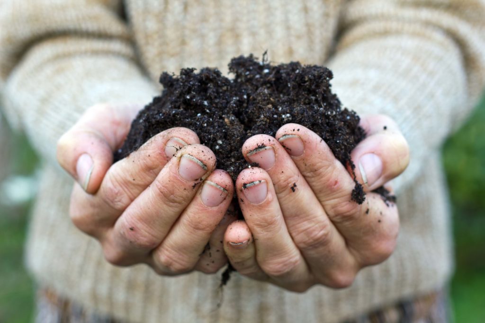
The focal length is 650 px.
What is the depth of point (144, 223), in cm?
33.7
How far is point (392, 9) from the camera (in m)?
0.444
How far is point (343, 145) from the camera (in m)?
0.339
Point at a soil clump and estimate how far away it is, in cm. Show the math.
Location: (248, 111)
Opposite edges: (143, 109), (355, 113)
Size in the image = √((355 − 143)² + (113 − 109)²) = 212 px
Actual size ≈ 11.3 cm
Distance from the camera = focal length × actual size ÷ size in the image = 650 × 11.3 ÷ 212 = 34.6 cm
